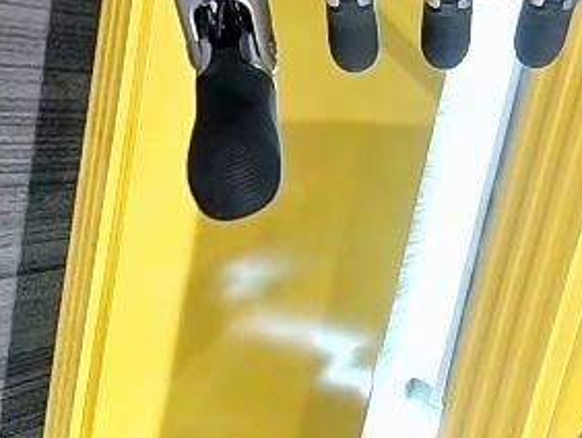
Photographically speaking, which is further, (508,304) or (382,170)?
(382,170)

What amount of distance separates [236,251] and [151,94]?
7.25 inches

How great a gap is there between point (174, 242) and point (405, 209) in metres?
0.338

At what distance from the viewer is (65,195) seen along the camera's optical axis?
0.708 m

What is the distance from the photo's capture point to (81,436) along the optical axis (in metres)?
0.587

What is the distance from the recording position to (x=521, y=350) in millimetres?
260

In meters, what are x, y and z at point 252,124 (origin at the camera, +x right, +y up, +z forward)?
(-0.006, 0.016, 0.109)

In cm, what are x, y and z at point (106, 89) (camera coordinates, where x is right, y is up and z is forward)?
(-13.4, 9.6, 50.0)

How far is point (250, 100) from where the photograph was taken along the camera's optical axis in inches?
4.39

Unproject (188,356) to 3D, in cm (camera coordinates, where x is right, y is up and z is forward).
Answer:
(-9.3, -12.7, 63.4)

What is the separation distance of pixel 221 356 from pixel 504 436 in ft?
1.409

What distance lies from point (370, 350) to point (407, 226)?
17.8cm

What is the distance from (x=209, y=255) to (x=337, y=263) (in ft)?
0.617

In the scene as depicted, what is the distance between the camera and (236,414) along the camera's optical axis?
2.355 feet

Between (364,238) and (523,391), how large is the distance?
0.503 m

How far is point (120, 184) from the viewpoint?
0.512m

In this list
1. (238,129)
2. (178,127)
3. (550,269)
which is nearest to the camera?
(238,129)

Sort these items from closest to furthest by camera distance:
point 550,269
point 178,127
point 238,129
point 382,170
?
point 238,129 < point 550,269 < point 178,127 < point 382,170

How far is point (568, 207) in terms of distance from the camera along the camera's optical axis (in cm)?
24.1

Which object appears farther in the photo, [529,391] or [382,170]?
[382,170]

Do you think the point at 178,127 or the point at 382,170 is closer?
the point at 178,127

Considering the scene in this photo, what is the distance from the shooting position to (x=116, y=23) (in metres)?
0.481

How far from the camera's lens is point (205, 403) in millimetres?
675
